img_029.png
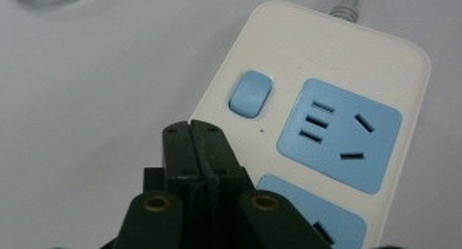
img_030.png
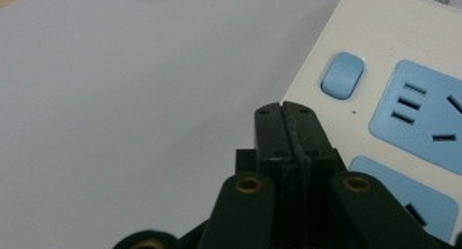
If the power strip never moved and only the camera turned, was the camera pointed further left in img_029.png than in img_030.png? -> no
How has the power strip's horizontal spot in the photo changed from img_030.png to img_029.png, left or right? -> left
